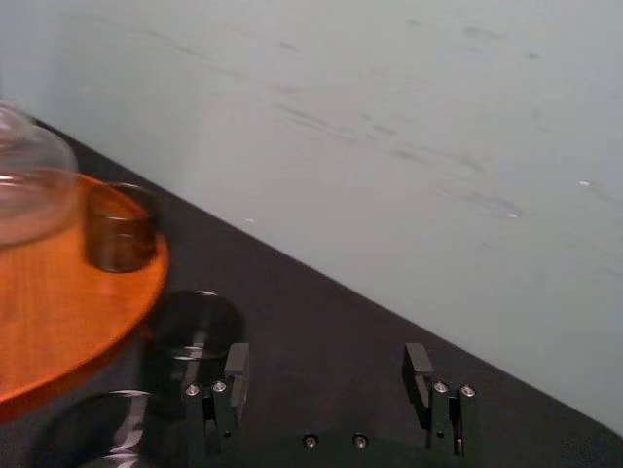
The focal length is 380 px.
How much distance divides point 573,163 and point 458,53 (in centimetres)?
14.1

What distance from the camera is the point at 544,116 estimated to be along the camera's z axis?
1.090ft

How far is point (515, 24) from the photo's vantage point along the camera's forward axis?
1.046 feet

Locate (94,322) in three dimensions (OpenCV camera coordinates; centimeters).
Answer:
(-16.6, 6.3, 29.0)

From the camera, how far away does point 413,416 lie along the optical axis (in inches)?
12.41

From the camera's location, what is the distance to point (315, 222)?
45.0 centimetres

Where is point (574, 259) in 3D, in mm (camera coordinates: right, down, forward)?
(248, 19, 360)

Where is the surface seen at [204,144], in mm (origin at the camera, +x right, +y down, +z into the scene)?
(-135, -118, 474)

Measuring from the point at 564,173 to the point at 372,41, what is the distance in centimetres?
21.4

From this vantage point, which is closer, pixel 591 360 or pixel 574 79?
pixel 574 79

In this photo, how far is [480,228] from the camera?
383 mm

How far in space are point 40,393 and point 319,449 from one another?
194 mm

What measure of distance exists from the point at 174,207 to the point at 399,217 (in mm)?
273

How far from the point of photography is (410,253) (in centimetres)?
41.8

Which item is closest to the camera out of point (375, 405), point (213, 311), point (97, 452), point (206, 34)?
point (97, 452)

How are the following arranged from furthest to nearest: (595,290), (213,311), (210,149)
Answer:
(210,149), (595,290), (213,311)

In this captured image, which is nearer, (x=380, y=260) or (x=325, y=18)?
(x=325, y=18)

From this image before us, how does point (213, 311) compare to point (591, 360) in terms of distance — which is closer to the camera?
point (213, 311)

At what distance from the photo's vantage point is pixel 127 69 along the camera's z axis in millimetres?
482

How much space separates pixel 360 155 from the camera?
0.40m

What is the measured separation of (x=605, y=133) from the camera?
0.32 metres

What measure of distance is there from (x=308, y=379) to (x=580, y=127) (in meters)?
0.32

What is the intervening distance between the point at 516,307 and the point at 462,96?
220mm
